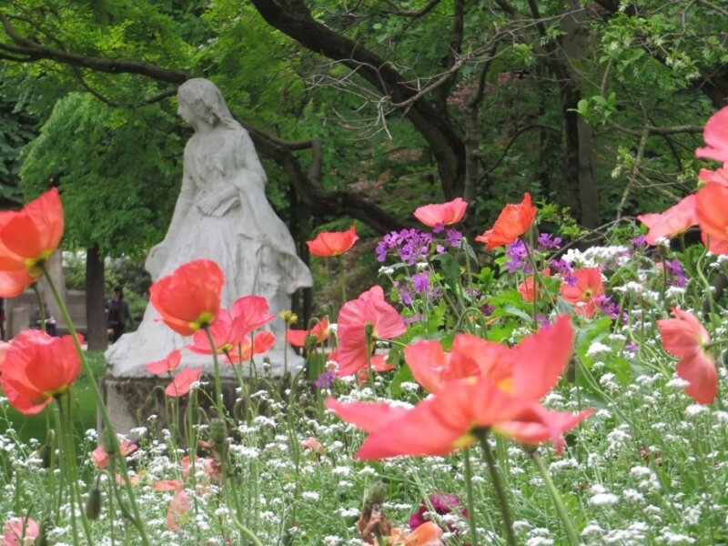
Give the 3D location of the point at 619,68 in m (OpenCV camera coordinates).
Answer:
(1.37, -1.10, 6.83)

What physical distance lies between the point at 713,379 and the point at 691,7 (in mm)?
6610

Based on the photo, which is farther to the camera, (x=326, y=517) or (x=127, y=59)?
(x=127, y=59)

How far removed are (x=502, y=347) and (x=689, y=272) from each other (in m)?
1.08

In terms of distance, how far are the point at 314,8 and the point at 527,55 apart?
362 centimetres

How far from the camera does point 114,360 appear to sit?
813 centimetres

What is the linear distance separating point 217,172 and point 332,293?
402 inches

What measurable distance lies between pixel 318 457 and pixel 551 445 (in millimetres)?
1104

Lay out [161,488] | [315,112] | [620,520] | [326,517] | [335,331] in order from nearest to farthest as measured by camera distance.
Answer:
[620,520] → [326,517] → [161,488] → [335,331] → [315,112]

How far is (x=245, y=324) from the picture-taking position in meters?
1.92

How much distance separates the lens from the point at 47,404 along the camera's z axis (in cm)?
152

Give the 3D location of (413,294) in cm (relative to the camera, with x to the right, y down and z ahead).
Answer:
(17, 7, 423)

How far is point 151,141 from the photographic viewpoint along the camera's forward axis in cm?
1282

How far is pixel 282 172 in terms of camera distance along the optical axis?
45.2 feet

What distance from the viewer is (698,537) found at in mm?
1589

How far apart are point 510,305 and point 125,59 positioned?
300 inches

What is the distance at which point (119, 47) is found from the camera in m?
10.5

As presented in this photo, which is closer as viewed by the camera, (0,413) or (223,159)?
(223,159)

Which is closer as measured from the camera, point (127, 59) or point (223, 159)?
point (223, 159)

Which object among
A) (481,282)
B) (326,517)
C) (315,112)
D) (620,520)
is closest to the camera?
(620,520)

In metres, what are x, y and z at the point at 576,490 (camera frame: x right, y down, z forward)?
(0.35, 0.36, 2.07)

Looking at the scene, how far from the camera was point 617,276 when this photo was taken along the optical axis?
291 cm

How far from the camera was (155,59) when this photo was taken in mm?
10773
